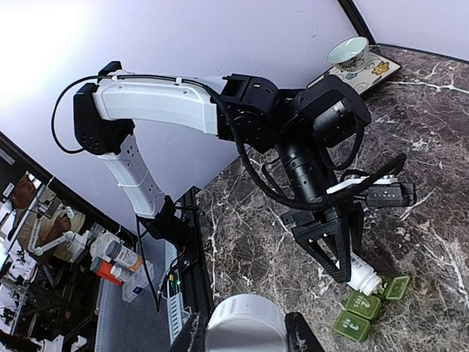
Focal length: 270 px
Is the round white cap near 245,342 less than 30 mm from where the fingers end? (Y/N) Y
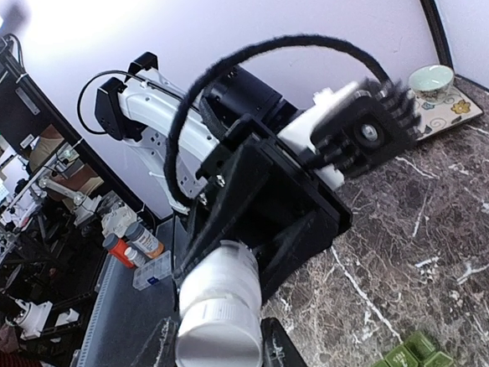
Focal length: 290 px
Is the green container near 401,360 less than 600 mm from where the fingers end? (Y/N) Y
